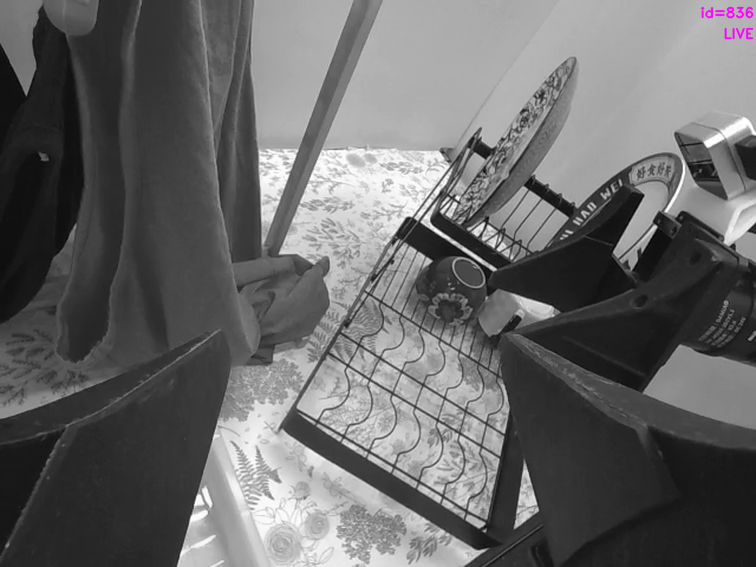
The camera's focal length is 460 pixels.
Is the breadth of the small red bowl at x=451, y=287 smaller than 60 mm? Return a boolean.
False
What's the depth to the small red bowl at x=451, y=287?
691 mm
